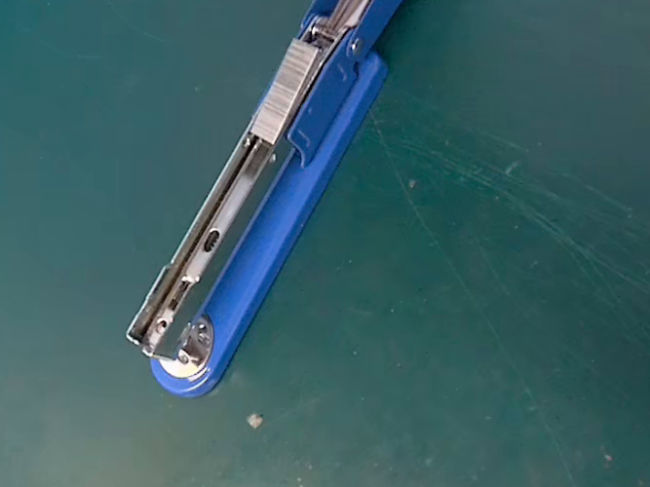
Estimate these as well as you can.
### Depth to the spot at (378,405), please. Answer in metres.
approx. 0.237 m

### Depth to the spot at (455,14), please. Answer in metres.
approx. 0.270 m

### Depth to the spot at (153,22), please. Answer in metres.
approx. 0.339 m

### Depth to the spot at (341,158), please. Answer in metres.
approx. 0.272 m

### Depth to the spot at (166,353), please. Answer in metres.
approx. 0.251 m

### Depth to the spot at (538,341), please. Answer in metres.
approx. 0.223 m

